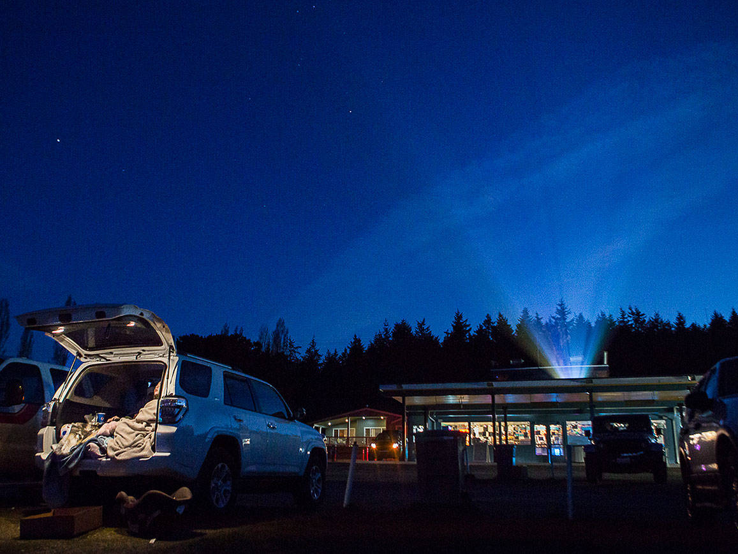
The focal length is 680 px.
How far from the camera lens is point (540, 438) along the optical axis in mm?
35172

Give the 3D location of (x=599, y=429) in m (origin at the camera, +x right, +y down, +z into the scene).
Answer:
(6.42, 4.23, 19.08)

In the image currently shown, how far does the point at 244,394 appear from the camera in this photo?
9.12 metres

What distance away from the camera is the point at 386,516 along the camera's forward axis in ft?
28.7

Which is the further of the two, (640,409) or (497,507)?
(640,409)

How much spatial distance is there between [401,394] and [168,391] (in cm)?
2538

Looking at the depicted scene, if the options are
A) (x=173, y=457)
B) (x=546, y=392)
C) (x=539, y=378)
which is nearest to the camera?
(x=173, y=457)

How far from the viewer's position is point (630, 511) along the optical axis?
32.3ft

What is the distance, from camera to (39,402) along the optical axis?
990 cm

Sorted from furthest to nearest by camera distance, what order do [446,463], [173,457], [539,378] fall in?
[539,378]
[446,463]
[173,457]

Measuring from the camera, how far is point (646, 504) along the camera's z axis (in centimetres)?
1128

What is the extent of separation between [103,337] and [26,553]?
2.76m

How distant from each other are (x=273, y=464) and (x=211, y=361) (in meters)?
1.78

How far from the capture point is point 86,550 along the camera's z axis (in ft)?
19.7

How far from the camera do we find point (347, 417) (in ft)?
159

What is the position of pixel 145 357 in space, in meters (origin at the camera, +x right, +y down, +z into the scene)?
(-2.61, 0.94, 7.88)

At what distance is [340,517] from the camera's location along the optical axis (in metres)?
8.74

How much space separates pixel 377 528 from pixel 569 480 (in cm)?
255

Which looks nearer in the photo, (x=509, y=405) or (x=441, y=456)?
(x=441, y=456)

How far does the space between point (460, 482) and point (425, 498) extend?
1.88ft

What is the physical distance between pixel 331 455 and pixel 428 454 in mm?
31997

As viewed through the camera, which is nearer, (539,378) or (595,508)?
(595,508)

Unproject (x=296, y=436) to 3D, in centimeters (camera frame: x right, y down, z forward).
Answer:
(-108, 240, 1019)
